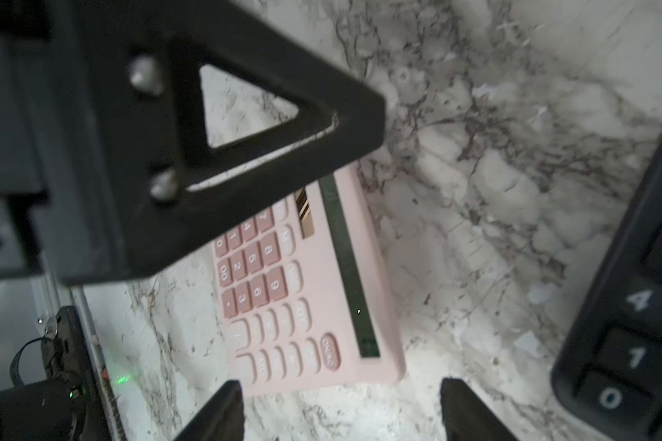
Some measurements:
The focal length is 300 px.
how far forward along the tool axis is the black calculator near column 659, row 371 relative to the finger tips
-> 7mm
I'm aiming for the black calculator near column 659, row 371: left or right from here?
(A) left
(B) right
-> B
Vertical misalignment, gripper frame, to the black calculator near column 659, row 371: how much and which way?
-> Up by 5mm
